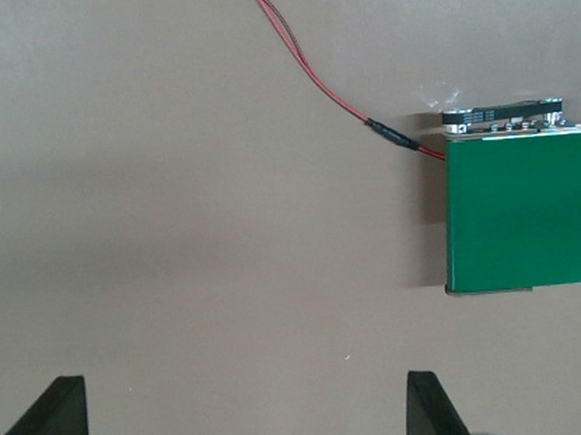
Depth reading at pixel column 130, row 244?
Somewhere near 57.9 centimetres.
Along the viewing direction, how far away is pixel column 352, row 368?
62.9 centimetres from the camera.
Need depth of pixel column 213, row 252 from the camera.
About 58.4 centimetres.
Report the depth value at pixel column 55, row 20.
It's about 51.1 centimetres away.
